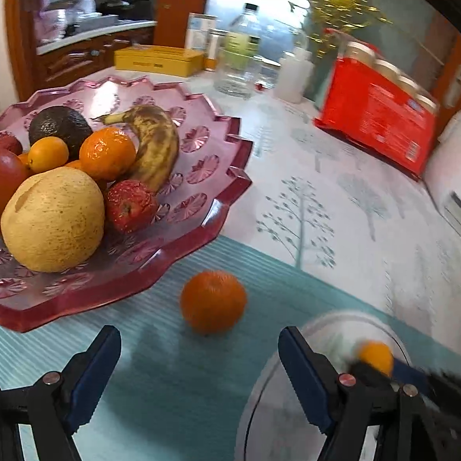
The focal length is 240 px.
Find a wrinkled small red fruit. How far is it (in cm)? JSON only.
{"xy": [131, 206], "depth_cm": 13.6}
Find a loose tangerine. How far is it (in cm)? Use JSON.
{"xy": [213, 302], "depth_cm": 13.4}
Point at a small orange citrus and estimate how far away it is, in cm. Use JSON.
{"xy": [48, 154], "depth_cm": 14.8}
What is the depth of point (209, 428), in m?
0.13
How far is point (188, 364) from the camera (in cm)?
14.5
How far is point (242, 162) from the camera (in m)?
0.14
